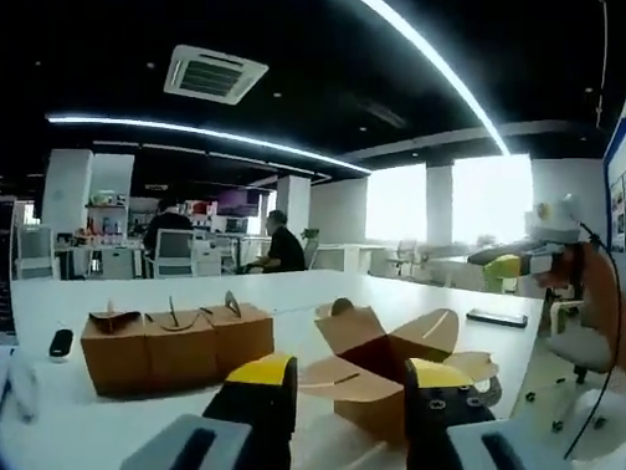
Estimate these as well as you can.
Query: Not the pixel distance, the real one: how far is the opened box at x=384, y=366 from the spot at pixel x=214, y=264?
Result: Approximately 3.24 m
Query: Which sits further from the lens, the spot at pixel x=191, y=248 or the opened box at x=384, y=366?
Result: The spot at pixel x=191, y=248
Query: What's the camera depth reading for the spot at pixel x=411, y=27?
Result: Approximately 1.38 m
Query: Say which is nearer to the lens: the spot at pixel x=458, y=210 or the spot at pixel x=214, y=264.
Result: The spot at pixel x=214, y=264
